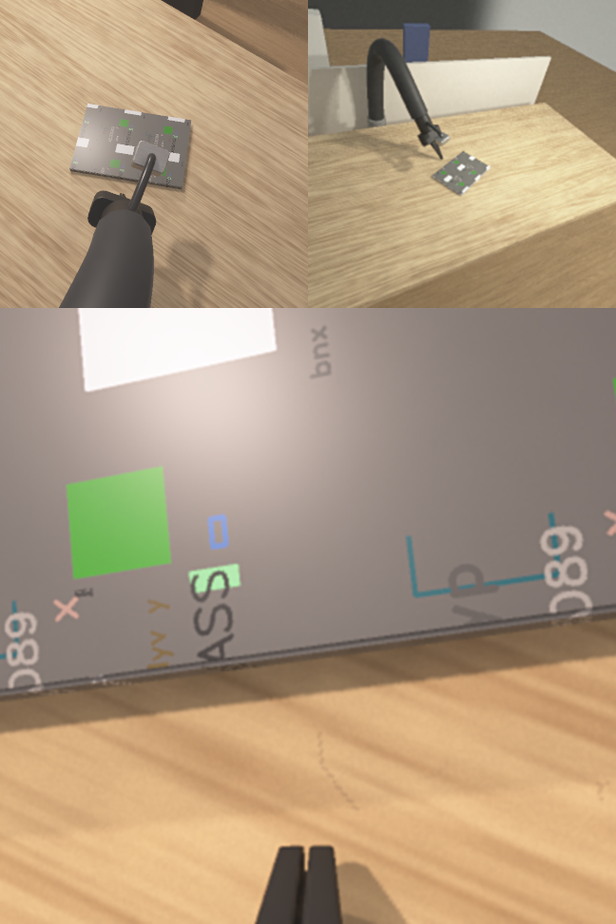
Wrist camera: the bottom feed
[request] Depth reading at the point at (x=80, y=350), in metres?
[reply] 0.153 metres
[request] Estimate the distance between the camera and the book seen at (x=338, y=444). Answer in metres.
[reply] 0.137 metres
[request] quick check: the point at (x=67, y=371) or the point at (x=513, y=339) closer to cam?
[reply] the point at (x=513, y=339)
[request] Estimate how far from the lens the point at (x=34, y=309) is. Answer in metres.
[reply] 0.157 metres
[request] depth of the point at (x=318, y=711)
Answer in metres.
[reply] 0.146 metres
[request] Has the point at (x=428, y=375) got more than 0.2 metres of space between it and the camera?
[reply] nope
